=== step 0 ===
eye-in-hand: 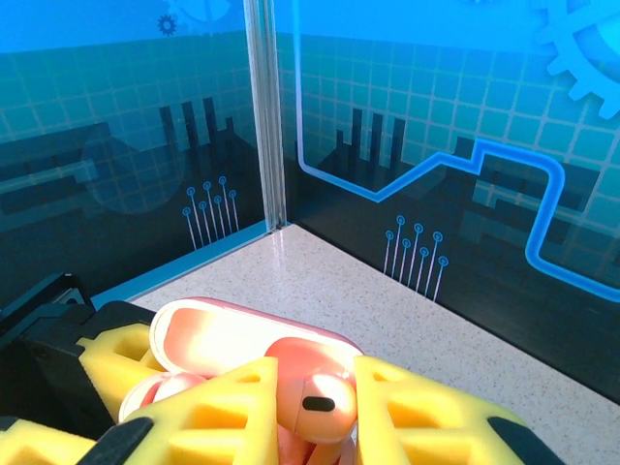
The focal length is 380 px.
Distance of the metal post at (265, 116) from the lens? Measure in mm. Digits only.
795
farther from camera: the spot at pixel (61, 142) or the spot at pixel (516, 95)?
spot at pixel (61, 142)
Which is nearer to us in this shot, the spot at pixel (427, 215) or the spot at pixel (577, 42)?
spot at pixel (577, 42)
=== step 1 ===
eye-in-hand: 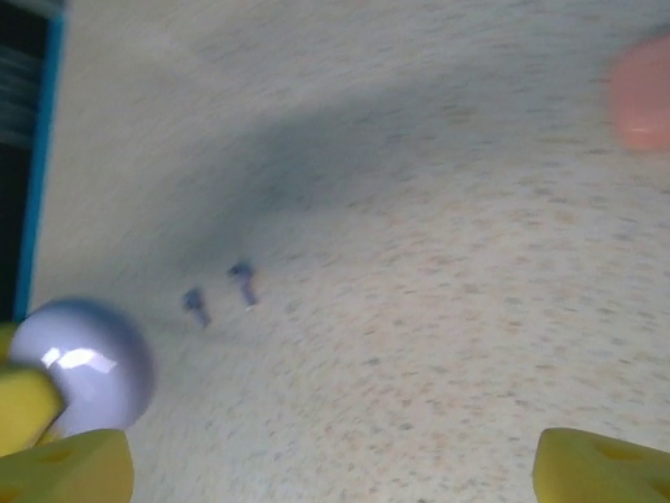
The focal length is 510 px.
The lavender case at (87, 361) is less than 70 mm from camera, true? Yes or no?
No
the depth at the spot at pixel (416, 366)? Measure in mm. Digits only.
265
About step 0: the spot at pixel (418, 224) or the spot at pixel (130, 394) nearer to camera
spot at pixel (130, 394)
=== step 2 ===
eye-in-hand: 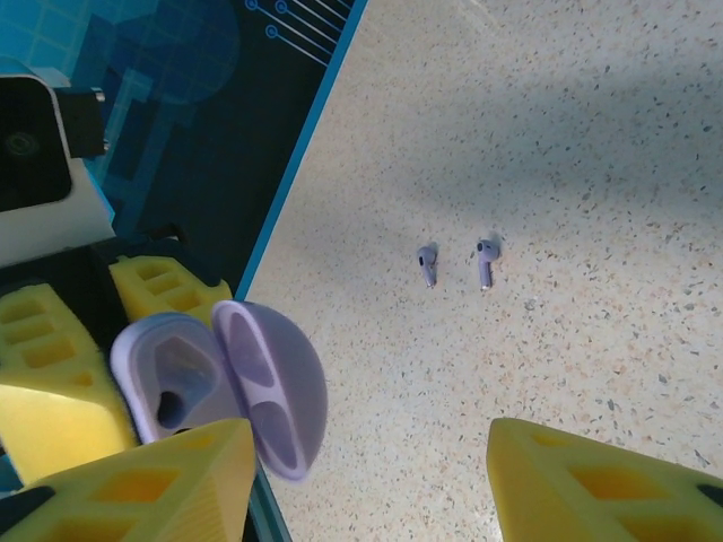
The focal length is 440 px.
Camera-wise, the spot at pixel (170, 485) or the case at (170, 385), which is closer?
spot at pixel (170, 485)
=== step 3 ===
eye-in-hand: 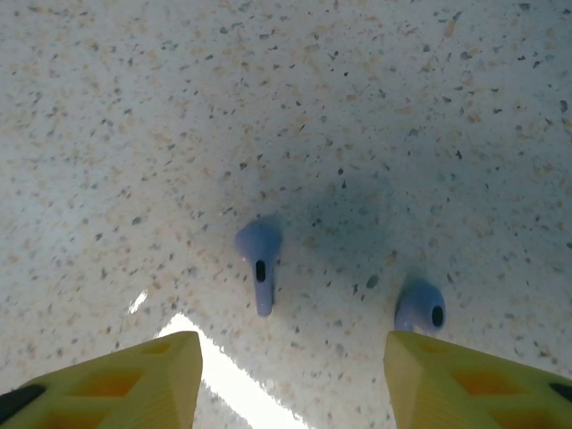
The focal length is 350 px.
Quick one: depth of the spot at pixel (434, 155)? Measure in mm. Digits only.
122
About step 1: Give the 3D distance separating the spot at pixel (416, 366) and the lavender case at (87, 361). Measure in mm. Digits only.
164
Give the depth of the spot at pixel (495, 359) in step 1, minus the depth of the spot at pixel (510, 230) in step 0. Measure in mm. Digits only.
-286
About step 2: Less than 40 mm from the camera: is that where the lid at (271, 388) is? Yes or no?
No
